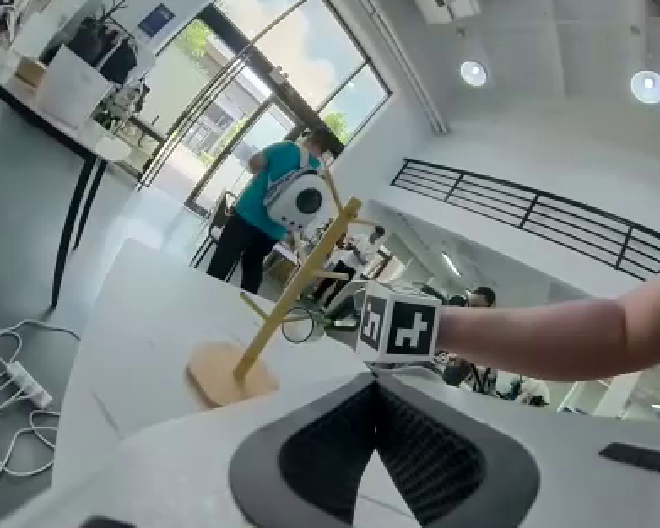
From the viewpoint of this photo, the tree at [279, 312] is 1.2 ft away.
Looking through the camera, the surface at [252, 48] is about 10.5 ft away.
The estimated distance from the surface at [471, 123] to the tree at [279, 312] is 19.4 ft.
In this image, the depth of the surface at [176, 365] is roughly 1.1 ft.
